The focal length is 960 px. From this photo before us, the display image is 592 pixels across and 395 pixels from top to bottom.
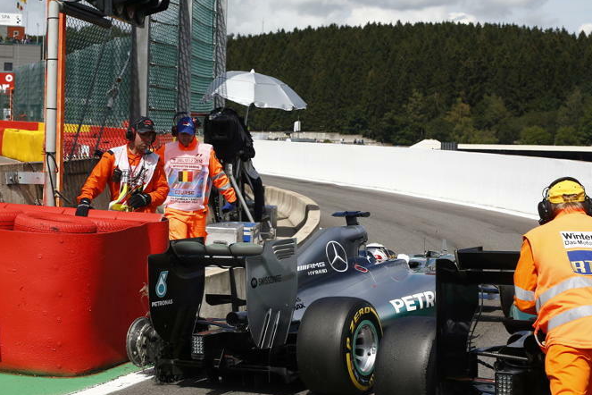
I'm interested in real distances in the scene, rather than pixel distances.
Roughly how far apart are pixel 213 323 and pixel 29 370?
128 cm

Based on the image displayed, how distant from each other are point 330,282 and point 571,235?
3.11 metres

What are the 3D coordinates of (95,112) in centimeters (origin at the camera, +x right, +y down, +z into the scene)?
(-219, -93, 1051)

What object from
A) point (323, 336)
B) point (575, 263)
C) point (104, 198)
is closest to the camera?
point (575, 263)

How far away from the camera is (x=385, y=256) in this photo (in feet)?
30.2

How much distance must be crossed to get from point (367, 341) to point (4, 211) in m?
2.72

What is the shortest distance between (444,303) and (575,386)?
1.05 m

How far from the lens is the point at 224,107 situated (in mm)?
10844

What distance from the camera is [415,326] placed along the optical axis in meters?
5.26

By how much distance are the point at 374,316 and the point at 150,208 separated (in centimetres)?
310

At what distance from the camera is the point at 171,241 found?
6.35 meters

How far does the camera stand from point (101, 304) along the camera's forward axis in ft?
21.7

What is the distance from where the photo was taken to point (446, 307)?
5.09 metres

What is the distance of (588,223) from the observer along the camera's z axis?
452cm

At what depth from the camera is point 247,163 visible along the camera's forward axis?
11220mm

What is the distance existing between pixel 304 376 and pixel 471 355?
118 centimetres

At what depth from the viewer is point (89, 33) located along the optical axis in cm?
1010

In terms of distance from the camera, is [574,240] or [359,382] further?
[359,382]

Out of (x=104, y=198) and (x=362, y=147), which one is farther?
(x=362, y=147)

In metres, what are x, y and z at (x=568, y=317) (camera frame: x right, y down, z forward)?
(1.22, 0.54, 4.27)

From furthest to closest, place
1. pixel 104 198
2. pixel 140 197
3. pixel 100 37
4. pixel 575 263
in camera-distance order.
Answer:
pixel 104 198 → pixel 100 37 → pixel 140 197 → pixel 575 263

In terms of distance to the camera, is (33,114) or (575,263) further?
(33,114)

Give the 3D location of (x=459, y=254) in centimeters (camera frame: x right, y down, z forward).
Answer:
(87, 30, 508)
